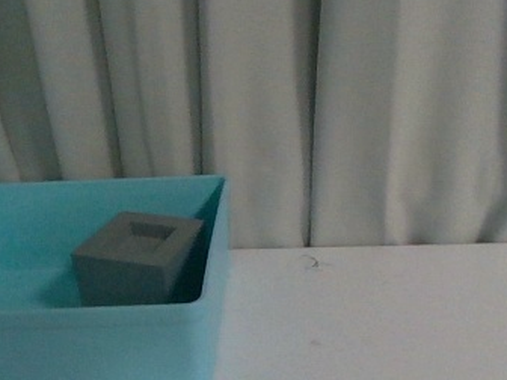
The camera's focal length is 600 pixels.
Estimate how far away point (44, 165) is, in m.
0.645
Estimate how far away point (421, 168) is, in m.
0.653
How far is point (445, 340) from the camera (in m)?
0.546
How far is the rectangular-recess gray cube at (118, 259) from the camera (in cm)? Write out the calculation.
Real span ≈ 9.8 cm
Edges: (73, 259), (187, 259)
Span in the image = 187 − 73 = 114 px
Distance = focal length × real span ÷ span in the image = 600 × 9.8 ÷ 114 = 51.6 cm
